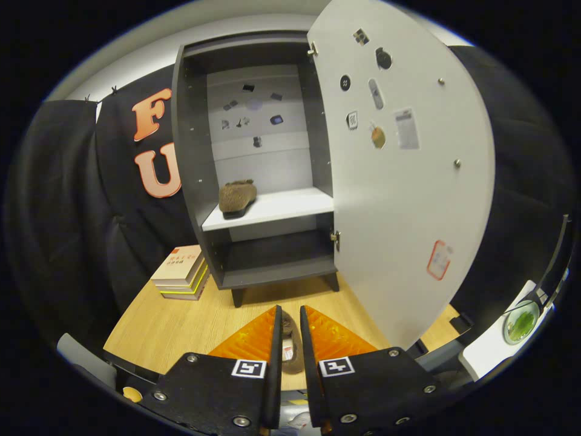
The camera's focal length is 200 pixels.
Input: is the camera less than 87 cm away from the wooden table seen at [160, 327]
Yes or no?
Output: Yes
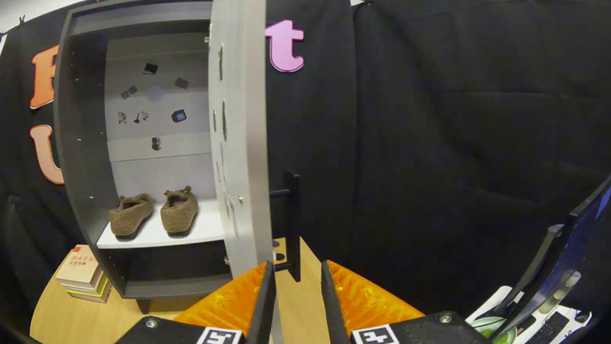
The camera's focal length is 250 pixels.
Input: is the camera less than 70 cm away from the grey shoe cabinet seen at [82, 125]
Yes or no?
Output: Yes
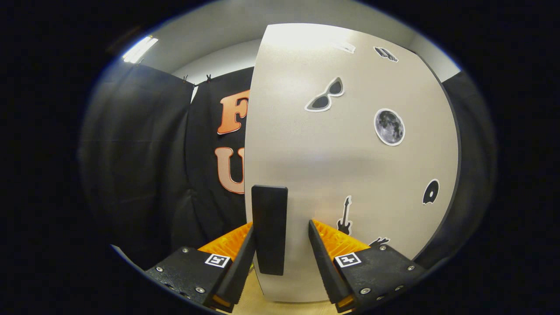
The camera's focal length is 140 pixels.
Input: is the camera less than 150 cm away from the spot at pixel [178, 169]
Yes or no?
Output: Yes
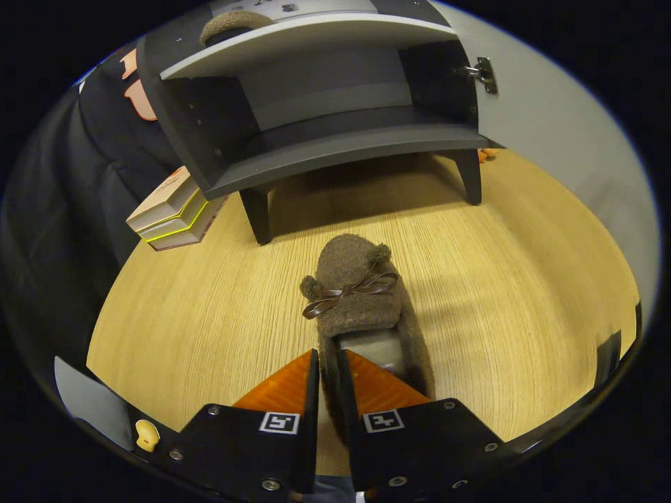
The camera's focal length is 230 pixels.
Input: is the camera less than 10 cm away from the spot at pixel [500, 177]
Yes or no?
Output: No
